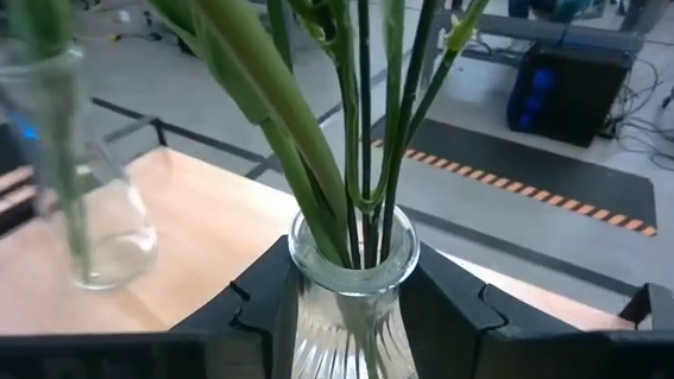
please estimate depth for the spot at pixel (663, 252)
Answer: 1.65 m
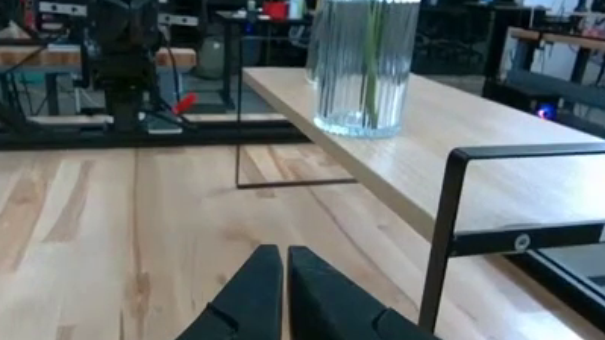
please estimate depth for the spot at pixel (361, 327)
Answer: 0.07 m
